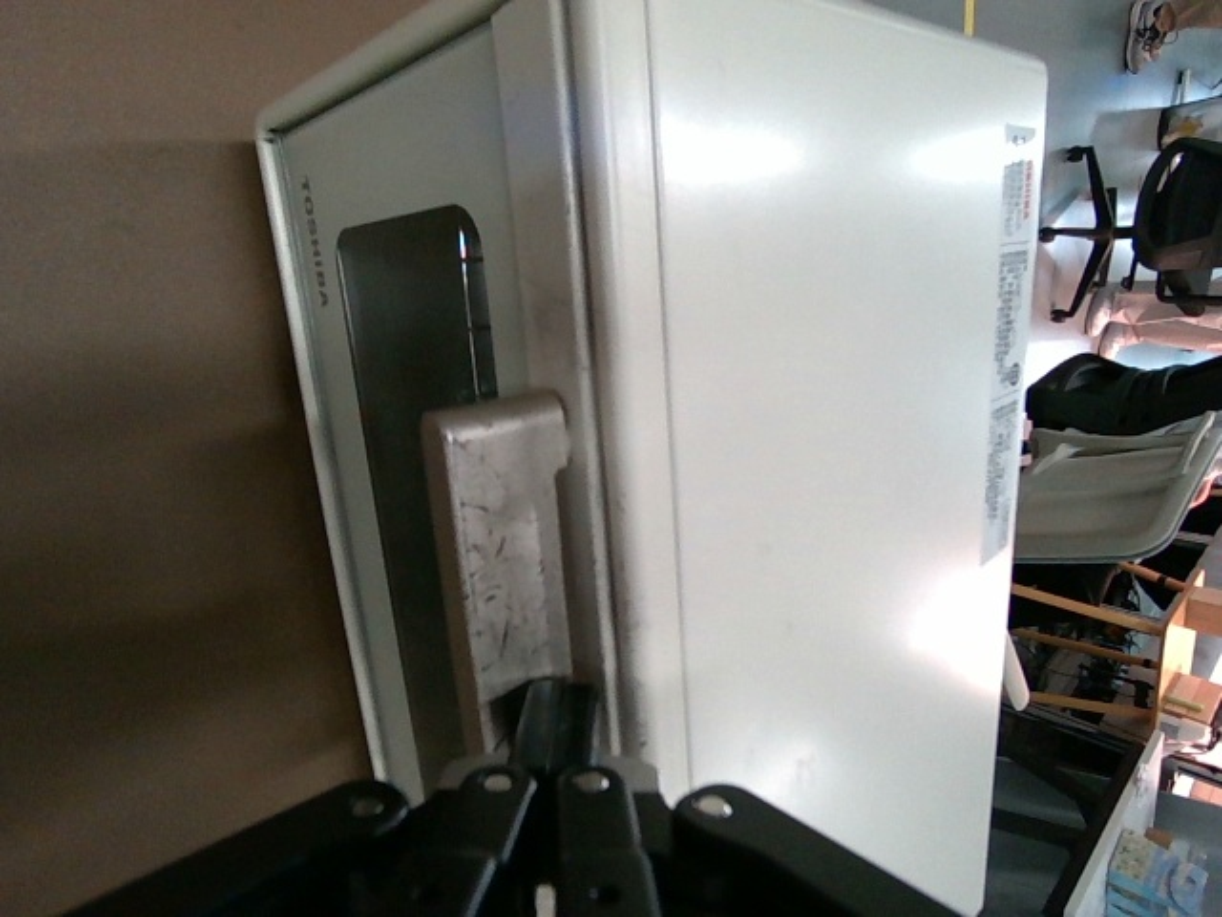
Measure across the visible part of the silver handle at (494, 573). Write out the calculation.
True size: about 2.4 cm
Opposite edges: (442, 580), (561, 565)
Size in the image = sqrt((561 - 442)^2 + (580 - 565)^2) = 120 px
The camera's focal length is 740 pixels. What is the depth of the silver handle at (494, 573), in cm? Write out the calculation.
Depth = focal length * true size / size in the image = 740 * 2.4 / 120 = 14.8 cm
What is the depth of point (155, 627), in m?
0.274
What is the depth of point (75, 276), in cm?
24.2
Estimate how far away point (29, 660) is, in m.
0.249
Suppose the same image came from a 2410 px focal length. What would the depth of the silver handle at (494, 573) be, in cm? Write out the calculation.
Depth = focal length * true size / size in the image = 2410 * 2.4 / 120 = 48.2 cm
